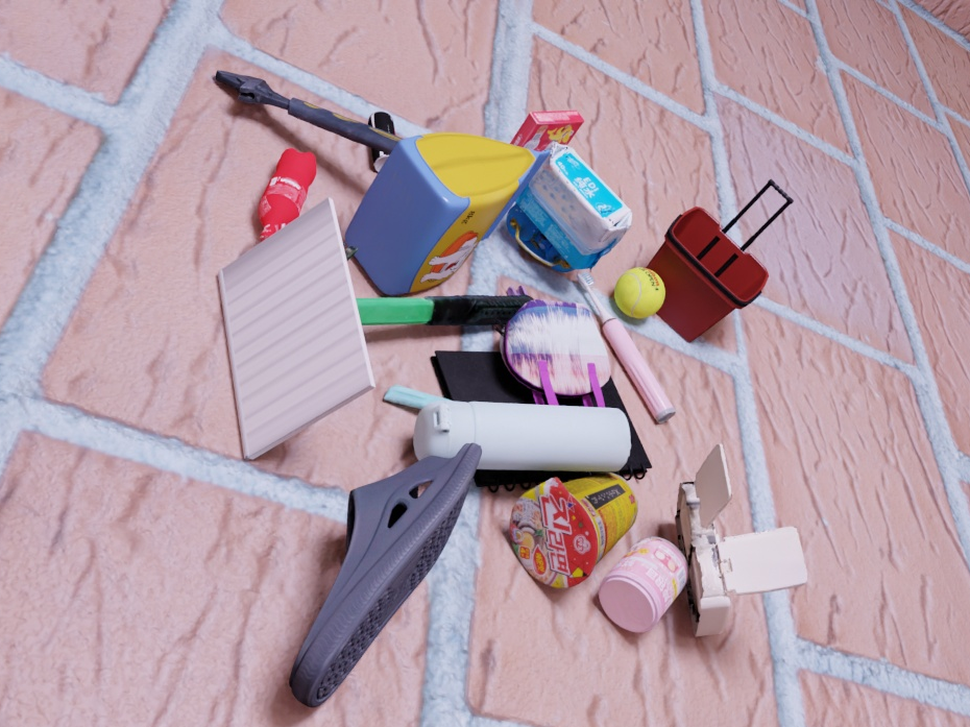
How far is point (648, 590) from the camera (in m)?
0.92
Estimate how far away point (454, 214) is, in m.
1.01
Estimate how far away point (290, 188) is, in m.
0.99
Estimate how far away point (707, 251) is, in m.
1.19
